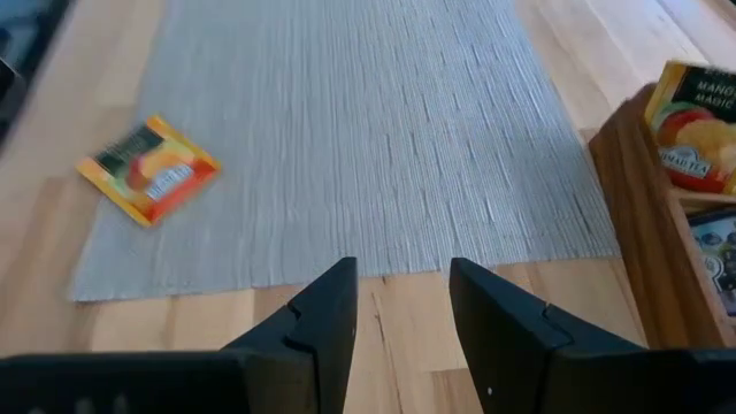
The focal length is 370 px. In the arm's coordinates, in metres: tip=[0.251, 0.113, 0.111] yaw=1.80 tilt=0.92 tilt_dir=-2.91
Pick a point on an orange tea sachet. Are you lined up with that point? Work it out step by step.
Orange tea sachet: pixel (694, 127)
Where the gripper would land if it went straight down: (393, 353)
Offset right in the image ≈ 0.193 m
Offset up in the image ≈ 0.129 m
Image right, in the arm's axes = (cos(yaw), sin(yaw)) = (cos(1.80), sin(1.80)) = (-0.227, 0.974)
Image up, in the arm's axes = (-sin(yaw), cos(yaw)) = (-0.974, -0.227)
Move = offset right · image right + offset up · image up = 0.193 · (-0.227, 0.974) + 0.129 · (-0.974, -0.227) = (-0.169, 0.159) m
Target = tip + move = (0.251, 0.113) + (-0.169, 0.159) = (0.082, 0.272) m
Distance to move = √((-0.169)² + 0.159²) = 0.232 m
Lined up (within 0.02 m)? 0.232 ≥ 0.02, so no
